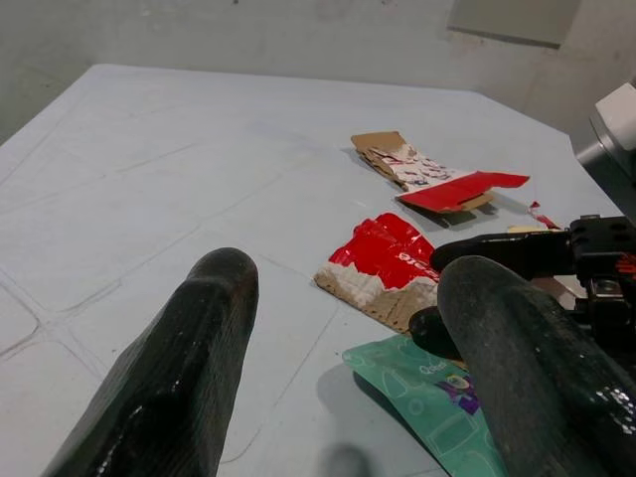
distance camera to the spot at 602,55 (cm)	93
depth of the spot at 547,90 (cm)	94
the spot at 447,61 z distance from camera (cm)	87
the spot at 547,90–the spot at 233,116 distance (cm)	80
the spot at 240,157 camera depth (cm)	39
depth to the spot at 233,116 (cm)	51
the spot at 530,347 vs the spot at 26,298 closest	spot at 530,347
